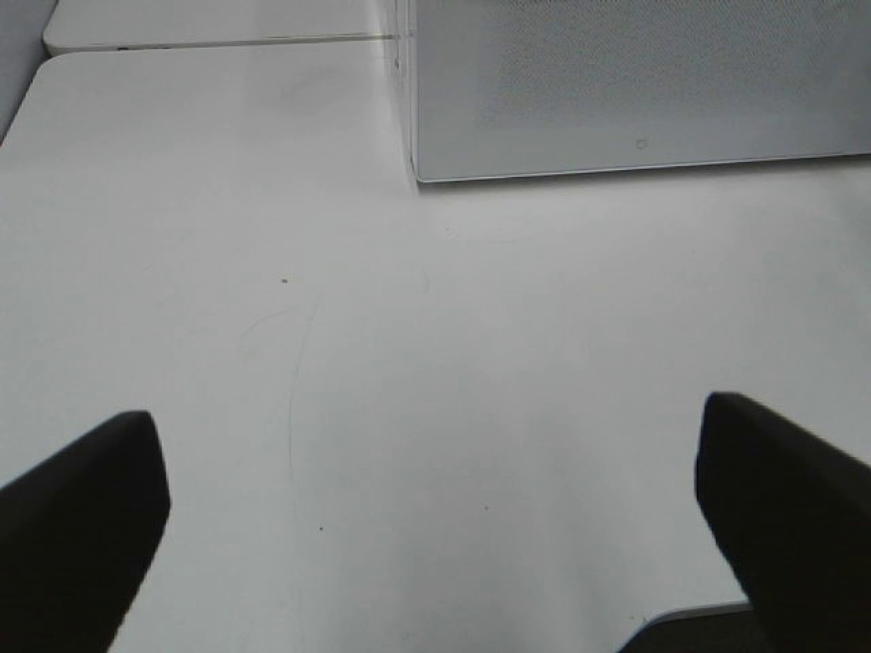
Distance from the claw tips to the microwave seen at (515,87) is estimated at 39 cm.
